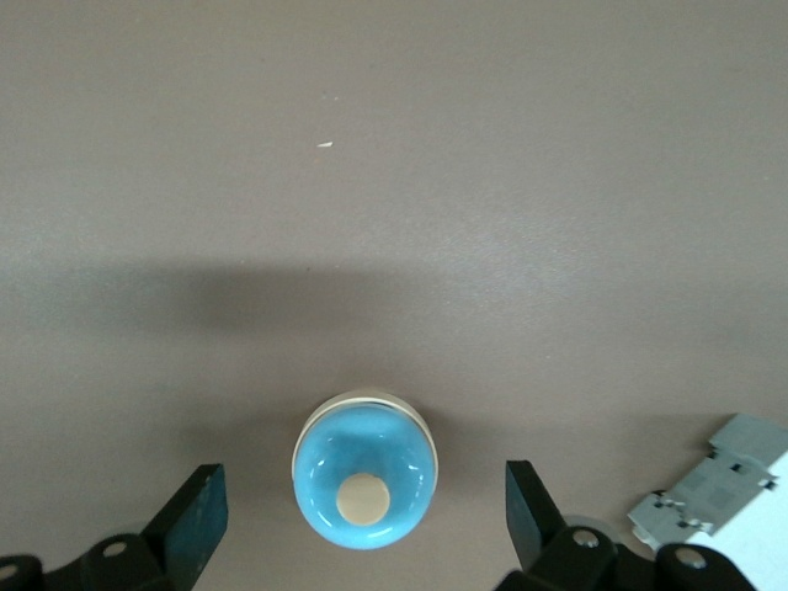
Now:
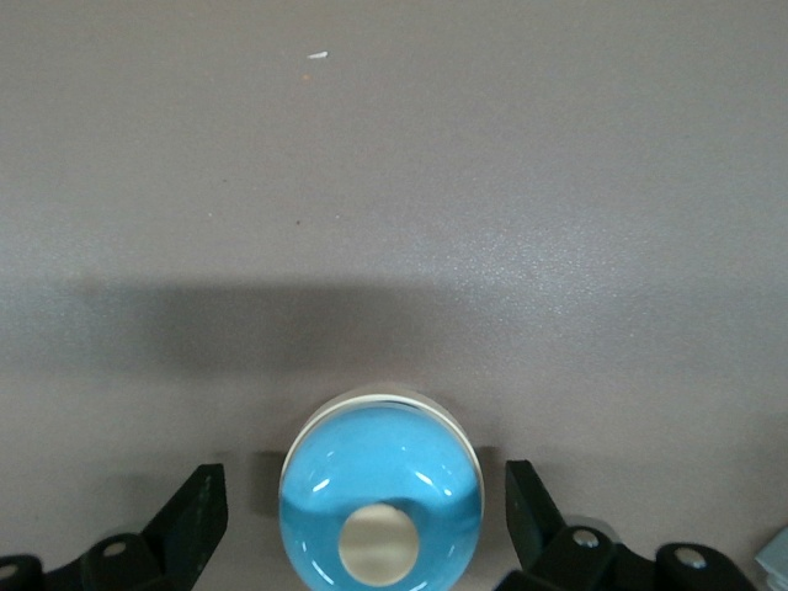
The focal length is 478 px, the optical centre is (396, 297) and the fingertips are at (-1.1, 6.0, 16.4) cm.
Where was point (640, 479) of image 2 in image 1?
[550, 459]
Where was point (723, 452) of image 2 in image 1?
[610, 440]
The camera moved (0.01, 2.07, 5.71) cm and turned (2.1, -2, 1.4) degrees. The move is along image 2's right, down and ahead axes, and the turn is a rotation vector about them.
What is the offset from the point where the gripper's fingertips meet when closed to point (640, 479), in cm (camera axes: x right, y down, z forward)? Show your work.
Same point in image 1: (550, 459)
Lens distortion: small
Corrected for the turn = (550, 459) rotated by (-2.1, 2, -1.4) degrees = (575, 477)
Parallax in x = 575 − 640 = -65 px
Pixels from centre = 575 − 396 = 179 px
Depth = (focal length × move right − pixels from centre × move ahead) ÷ parallax = (478 × 0.01 − 179 × 5.71) ÷ (-65) = (4.78 − 1022.09) ÷ (-65) = -1017.31 ÷ (-65) = 15.7 cm
Right of the camera = (x − centre x) × depth ÷ focal length = (640 − 396) × 15.7 ÷ 478 = 8.0 cm
Down from the camera = (y − centre y) × depth ÷ focal length = (479 − 297) × 15.7 ÷ 478 = 6.0 cm
From the fingertips = (right, down, depth) − fingertips = (8.0, 6.0, 15.7) − (-1.1, 6.0, 16.4) = (9.1, 0.0, -0.7) cm
Between the fingers? no
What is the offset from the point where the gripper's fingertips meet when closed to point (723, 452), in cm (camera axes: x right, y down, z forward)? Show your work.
Same point in image 1: (610, 440)
Lens distortion: small
Corrected for the turn = (610, 440) rotated by (-2.1, 2, -1.4) degrees = (637, 456)
Parallax in x = 637 − 723 = -86 px
Pixels from centre = 637 − 396 = 241 px
Depth = (focal length × move right − pixels from centre × move ahead) ÷ parallax = (478 × 0.01 − 241 × 5.71) ÷ (-86) = (4.78 − 1376.11) ÷ (-86) = -1371.33 ÷ (-86) = 15.9 cm
Right of the camera ≈ 11.0 cm
Down from the camera ≈ 5.3 cm
From the fingertips = (right, down, depth) − fingertips = (11.0, 5.3, 15.9) − (-1.1, 6.0, 16.4) = (12.1, -0.7, -0.5) cm
Between the fingers? no
